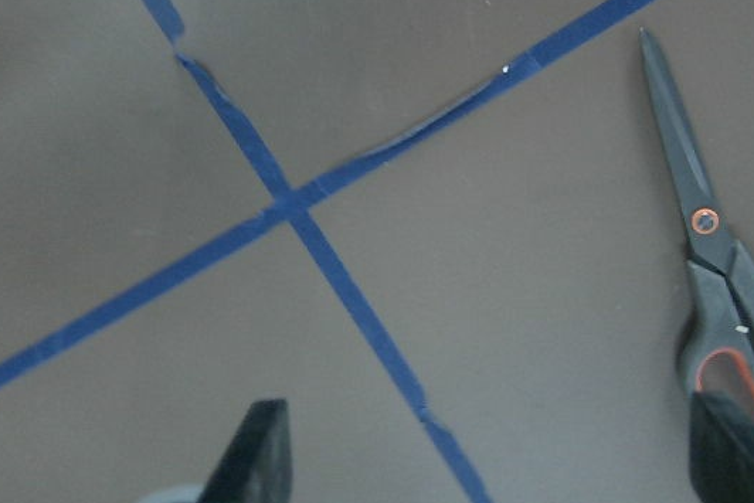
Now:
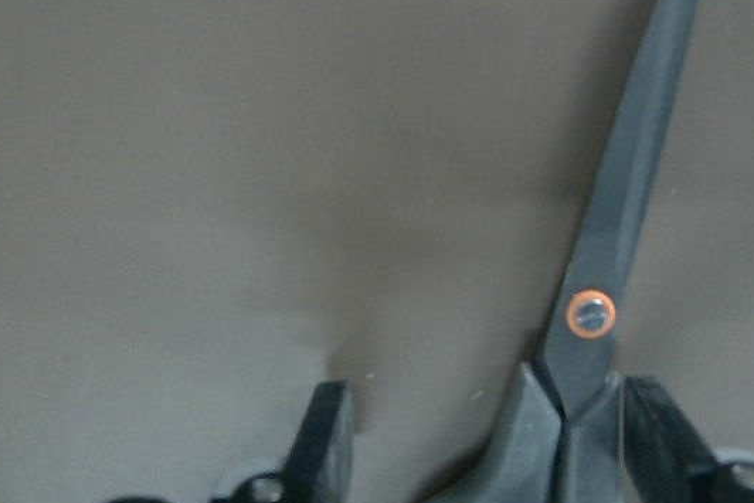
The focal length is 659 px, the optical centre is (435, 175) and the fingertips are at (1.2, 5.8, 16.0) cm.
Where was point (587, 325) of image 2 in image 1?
[706, 227]
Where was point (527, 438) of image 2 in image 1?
[711, 294]
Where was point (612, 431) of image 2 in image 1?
[751, 268]
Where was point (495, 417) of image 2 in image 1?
[690, 294]
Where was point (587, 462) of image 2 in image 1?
[748, 289]
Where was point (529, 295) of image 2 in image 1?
[670, 228]
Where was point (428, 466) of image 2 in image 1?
[673, 336]
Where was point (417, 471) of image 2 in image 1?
[669, 341]
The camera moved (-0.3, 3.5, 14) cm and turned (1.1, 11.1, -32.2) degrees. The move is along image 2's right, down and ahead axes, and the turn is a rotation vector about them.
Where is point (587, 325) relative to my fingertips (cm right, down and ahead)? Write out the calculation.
In image 1: (706, 227)
Lens distortion: small
With the camera's turn undone = (706, 227) rotated by (-1.1, -11.1, 32.2) degrees = (505, 332)
Parallax in x = 505 - 587 = -82 px
Pixels from centre = 505 - 435 = 70 px
Depth = (focal length * move right - pixels from centre * move ahead) / parallax = (659 * (-0.3) - 70 * 14) / (-82) = (-197.7 - 980) / (-82) = -1177.7 / (-82) = 14.4 cm
Right of the camera = (x - centre x) * depth / focal length = (587 - 435) * 14.4 / 659 = 3.3 cm
Down from the camera = (y - centre y) * depth / focal length = (325 - 175) * 14.4 / 659 = 3.3 cm
From the fingertips = (right, down, depth) - fingertips = (3.3, 3.3, 14.4) - (1.2, 5.8, 16.0) = (2.1, -2.5, -1.6) cm
Between the fingers? no
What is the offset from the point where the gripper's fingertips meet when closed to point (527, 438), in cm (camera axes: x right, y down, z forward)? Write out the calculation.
In image 1: (711, 294)
Lens distortion: small
With the camera's turn undone = (711, 294) rotated by (-1.1, -11.1, 32.2) degrees = (475, 390)
Parallax in x = 475 - 527 = -52 px
Pixels from centre = 475 - 435 = 40 px
Depth = (focal length * move right - pixels from centre * move ahead) / parallax = (659 * (-0.3) - 40 * 14) / (-52) = (-197.7 - 560) / (-52) = -757.7 / (-52) = 14.6 cm
Right of the camera = (x - centre x) * depth / focal length = (527 - 435) * 14.6 / 659 = 2.0 cm
Down from the camera = (y - centre y) * depth / focal length = (438 - 175) * 14.6 / 659 = 5.8 cm
From the fingertips = (right, down, depth) - fingertips = (2.0, 5.8, 14.6) - (1.2, 5.8, 16.0) = (0.8, 0.0, -1.4) cm
Between the fingers? yes
